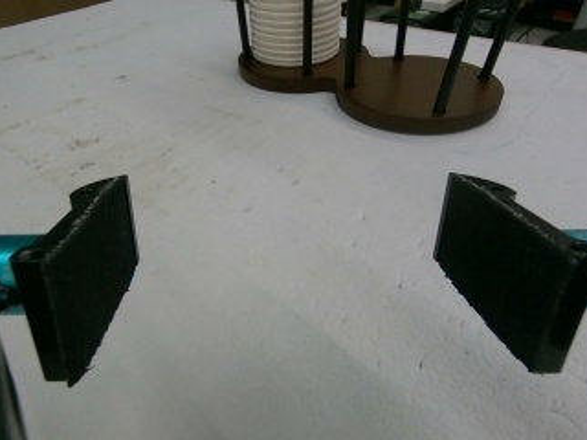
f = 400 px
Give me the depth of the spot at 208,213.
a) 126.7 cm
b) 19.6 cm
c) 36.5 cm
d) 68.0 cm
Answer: b
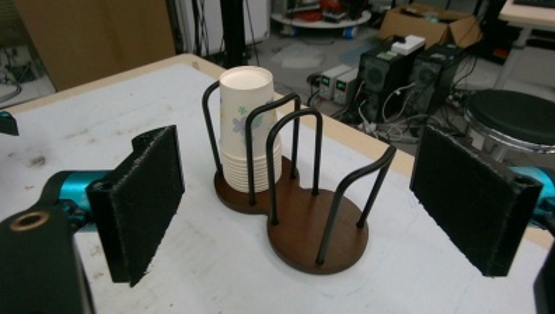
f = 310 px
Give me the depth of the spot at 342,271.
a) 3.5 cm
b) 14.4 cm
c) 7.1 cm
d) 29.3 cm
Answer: d
